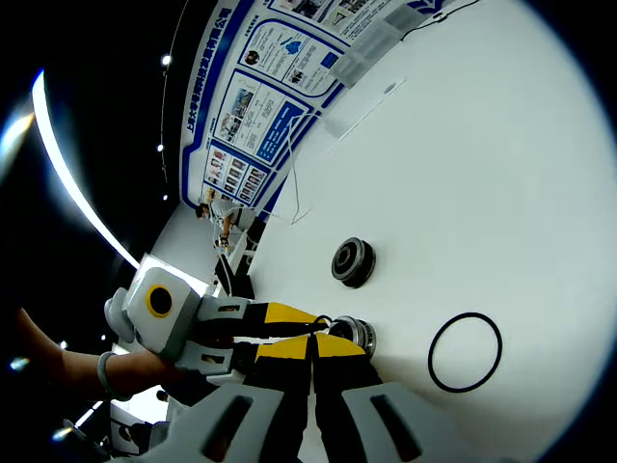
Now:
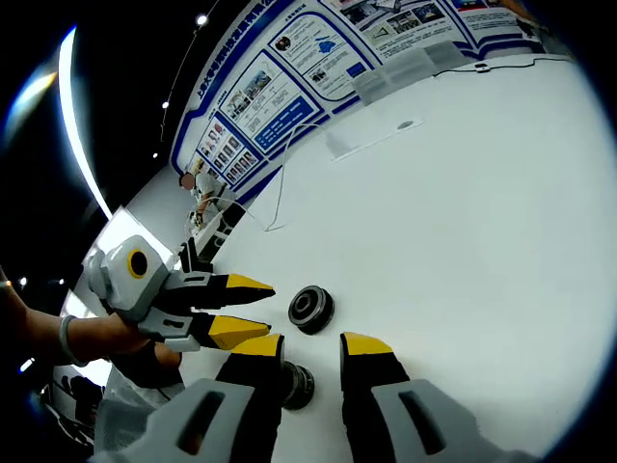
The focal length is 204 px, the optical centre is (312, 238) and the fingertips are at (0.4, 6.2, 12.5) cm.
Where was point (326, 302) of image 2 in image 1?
[366, 250]
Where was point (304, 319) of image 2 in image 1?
[346, 271]
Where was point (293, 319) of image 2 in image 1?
[336, 274]
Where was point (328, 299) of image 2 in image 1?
[367, 248]
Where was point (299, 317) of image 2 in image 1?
[341, 271]
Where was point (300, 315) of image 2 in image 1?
[342, 269]
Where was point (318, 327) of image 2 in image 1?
[363, 278]
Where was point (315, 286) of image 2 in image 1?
[353, 238]
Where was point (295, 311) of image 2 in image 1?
[337, 265]
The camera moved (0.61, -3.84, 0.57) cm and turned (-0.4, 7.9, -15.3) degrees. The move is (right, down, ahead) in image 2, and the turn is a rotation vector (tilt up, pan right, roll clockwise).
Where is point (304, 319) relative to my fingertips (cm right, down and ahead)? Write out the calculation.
In image 1: (346, 271)
Lens distortion: too large to triangulate
Estimated depth: about 16.4 cm
Right of the camera: about -0.7 cm
Down from the camera: about 6.9 cm
Offset = (right, down, depth) - fingertips = (-0.7, 6.9, 16.4) - (0.4, 6.2, 12.5) = (-1.1, 0.7, 3.9) cm
Would closing now pinch that exact spot? no
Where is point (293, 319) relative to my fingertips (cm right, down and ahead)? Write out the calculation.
In image 1: (336, 274)
Lens distortion: too large to triangulate
Estimated depth: about 17.3 cm
Right of the camera: about -1.7 cm
Down from the camera: about 7.3 cm
Offset = (right, down, depth) - fingertips = (-1.7, 7.3, 17.3) - (0.4, 6.2, 12.5) = (-2.1, 1.1, 4.8) cm
Would closing now pinch that exact spot? no
